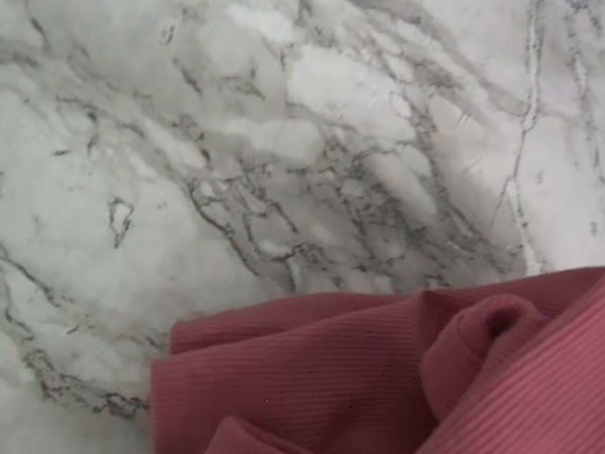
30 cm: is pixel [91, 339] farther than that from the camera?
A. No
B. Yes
A
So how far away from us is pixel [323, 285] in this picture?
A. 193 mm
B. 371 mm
A
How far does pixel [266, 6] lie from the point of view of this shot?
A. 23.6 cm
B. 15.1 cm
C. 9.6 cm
A
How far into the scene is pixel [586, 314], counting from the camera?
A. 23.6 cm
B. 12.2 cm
B
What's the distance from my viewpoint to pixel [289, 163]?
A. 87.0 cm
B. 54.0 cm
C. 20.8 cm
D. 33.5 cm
C
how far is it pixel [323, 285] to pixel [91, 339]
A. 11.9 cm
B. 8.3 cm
B
